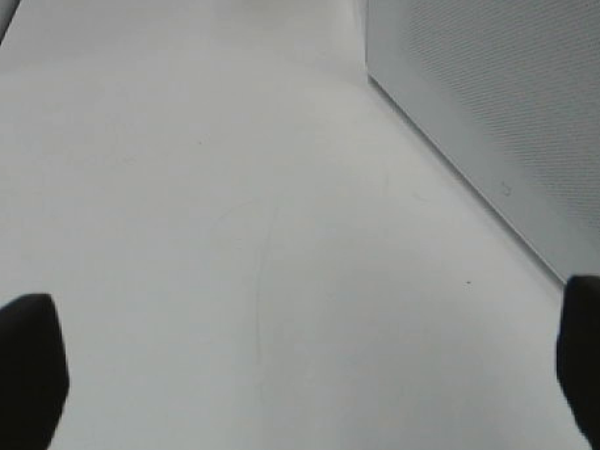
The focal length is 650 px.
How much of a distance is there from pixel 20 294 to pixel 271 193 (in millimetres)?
174

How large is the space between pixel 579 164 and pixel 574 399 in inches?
9.49

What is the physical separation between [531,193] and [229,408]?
213 millimetres

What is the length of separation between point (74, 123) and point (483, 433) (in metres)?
0.377

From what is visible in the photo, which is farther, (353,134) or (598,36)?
(353,134)

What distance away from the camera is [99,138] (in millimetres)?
507

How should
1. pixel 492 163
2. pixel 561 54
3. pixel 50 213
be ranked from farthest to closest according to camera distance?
pixel 50 213 > pixel 492 163 > pixel 561 54

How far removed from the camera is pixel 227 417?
1.185ft

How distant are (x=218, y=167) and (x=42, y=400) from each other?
37.0cm

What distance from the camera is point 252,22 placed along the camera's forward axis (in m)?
0.587

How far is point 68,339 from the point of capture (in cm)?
39.9

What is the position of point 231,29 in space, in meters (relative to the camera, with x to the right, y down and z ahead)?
(-0.062, -0.178, 0.583)

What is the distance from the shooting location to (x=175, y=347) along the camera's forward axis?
390mm

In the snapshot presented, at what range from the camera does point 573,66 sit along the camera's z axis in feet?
1.004

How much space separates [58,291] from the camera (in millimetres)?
421

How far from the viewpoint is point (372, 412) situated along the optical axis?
35.6cm

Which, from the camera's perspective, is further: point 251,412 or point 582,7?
point 251,412

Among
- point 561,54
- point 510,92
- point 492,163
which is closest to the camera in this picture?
point 561,54

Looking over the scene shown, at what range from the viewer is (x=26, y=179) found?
48.5 cm

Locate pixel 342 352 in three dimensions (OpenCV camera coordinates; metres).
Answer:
(0.024, 0.073, 0.379)

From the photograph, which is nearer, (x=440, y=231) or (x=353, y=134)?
(x=440, y=231)

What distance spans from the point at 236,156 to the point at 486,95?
19.0 cm

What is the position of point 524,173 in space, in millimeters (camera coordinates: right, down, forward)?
(132, -30, 379)
